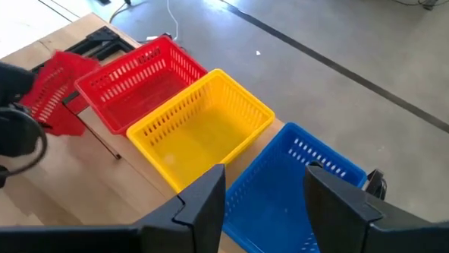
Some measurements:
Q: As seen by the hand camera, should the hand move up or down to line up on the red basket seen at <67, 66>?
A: Up.
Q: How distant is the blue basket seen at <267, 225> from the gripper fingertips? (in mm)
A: 229 mm.
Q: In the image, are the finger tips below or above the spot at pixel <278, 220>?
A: Above.
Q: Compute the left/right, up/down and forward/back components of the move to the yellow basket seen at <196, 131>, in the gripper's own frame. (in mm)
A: Left 78 mm / down 71 mm / forward 242 mm.
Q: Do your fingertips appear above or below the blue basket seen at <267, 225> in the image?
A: Above.
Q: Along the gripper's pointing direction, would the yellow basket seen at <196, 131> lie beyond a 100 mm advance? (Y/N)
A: Y.
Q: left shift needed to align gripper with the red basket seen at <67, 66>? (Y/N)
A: Y.
